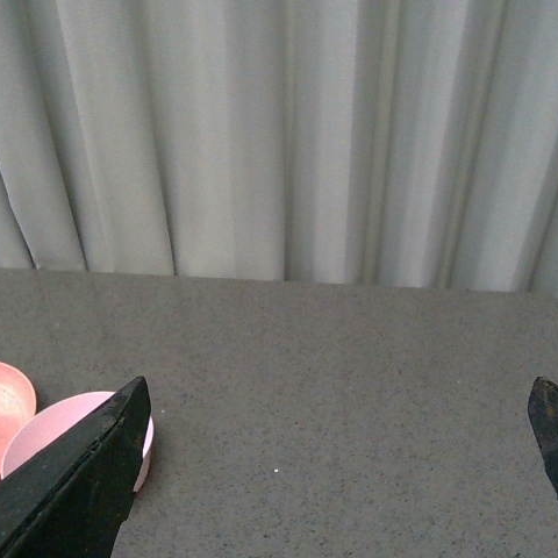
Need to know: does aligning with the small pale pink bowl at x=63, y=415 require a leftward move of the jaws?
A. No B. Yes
B
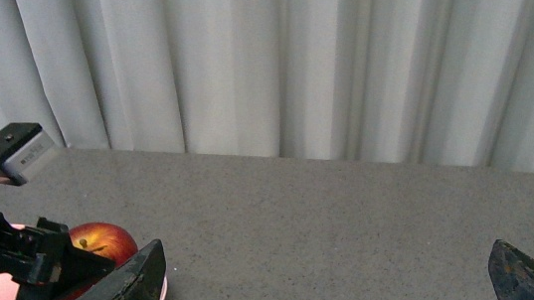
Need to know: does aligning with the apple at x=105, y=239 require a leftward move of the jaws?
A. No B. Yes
B
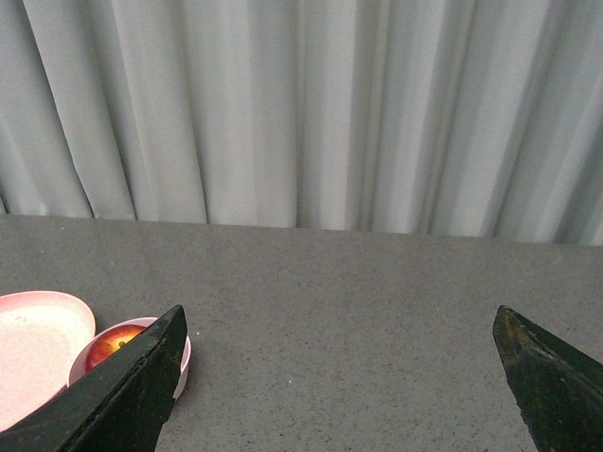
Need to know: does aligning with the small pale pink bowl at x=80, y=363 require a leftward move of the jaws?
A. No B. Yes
B
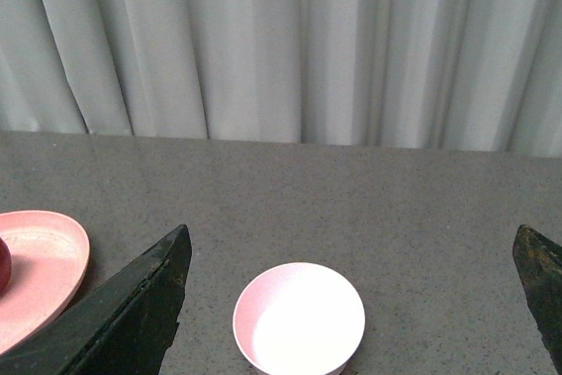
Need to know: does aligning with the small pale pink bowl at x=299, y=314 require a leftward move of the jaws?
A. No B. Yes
B
